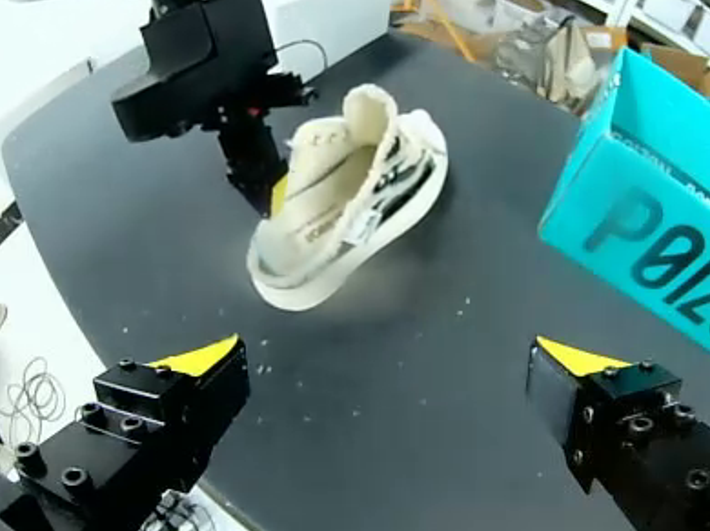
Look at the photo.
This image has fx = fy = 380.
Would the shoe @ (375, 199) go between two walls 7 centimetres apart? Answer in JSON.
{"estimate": false}
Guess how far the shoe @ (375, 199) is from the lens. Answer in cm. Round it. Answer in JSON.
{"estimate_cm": 32}
